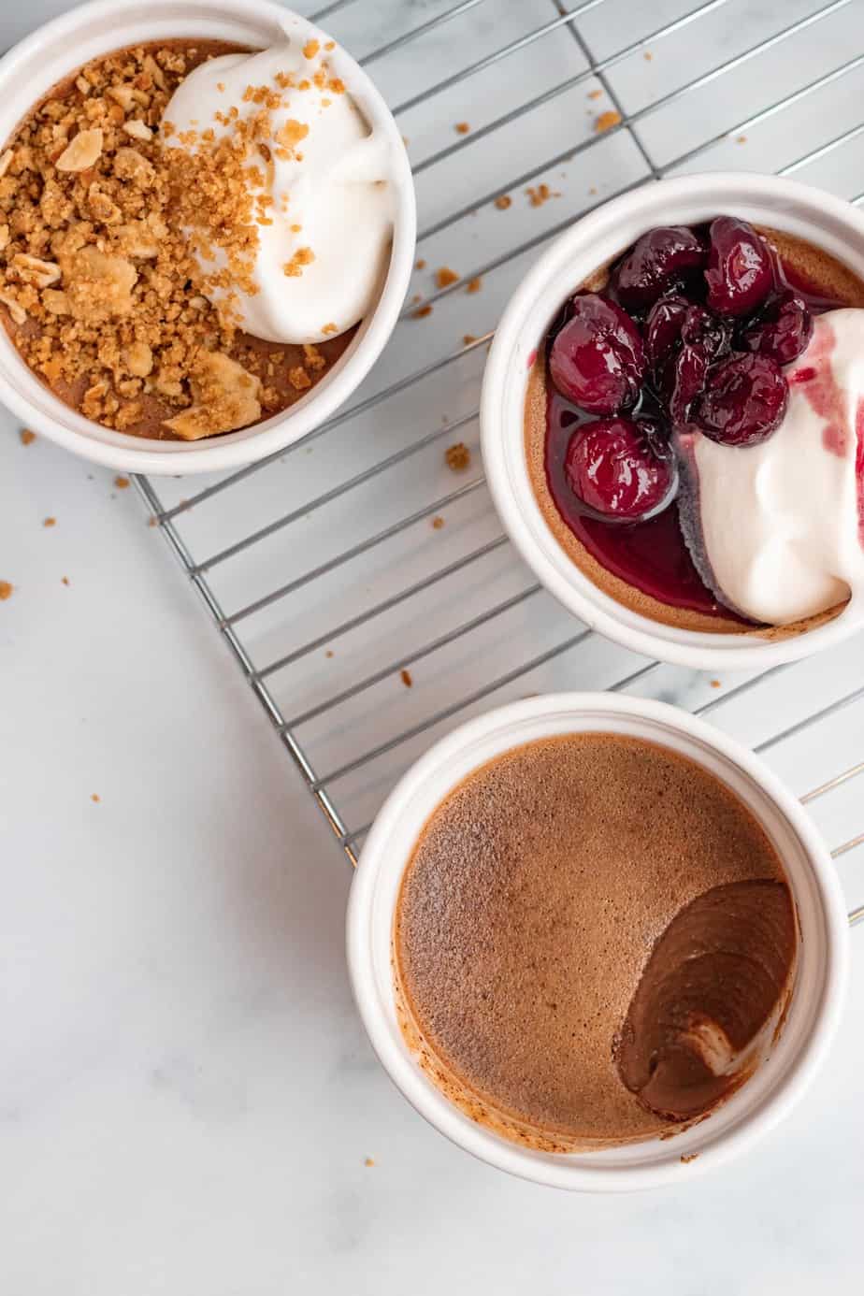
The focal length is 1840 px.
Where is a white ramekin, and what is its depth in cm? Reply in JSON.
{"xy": [802, 880], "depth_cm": 33.3}
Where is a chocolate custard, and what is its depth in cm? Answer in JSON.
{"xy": [592, 943], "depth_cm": 34.0}
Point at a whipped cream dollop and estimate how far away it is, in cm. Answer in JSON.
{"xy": [293, 185], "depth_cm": 32.6}
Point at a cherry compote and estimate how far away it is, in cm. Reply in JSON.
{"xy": [662, 386], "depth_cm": 33.0}
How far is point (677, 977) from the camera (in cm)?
34.1
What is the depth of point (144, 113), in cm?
33.8
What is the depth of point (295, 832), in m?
0.37
